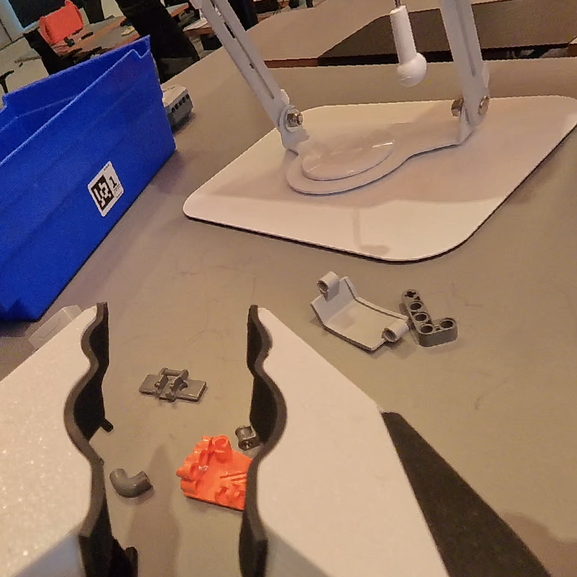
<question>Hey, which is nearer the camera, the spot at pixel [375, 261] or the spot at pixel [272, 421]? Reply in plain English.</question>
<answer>That would be the spot at pixel [272, 421].</answer>
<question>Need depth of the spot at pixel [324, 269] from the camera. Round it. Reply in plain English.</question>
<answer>That's 0.29 metres.</answer>
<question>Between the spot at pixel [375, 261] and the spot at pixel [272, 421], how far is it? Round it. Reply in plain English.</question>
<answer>Looks like 0.20 metres.</answer>
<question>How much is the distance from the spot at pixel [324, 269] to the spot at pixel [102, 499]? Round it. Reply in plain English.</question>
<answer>roughly 0.23 metres</answer>
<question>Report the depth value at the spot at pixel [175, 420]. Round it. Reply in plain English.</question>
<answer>0.23 metres, roughly.</answer>
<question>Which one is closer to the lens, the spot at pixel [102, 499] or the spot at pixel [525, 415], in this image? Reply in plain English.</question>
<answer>The spot at pixel [102, 499] is nearer the lens.</answer>
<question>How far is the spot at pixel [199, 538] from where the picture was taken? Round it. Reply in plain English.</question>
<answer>0.18 metres, roughly.</answer>
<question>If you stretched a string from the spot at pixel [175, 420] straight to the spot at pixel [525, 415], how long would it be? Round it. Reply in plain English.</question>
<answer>Somewhere around 0.14 metres.</answer>
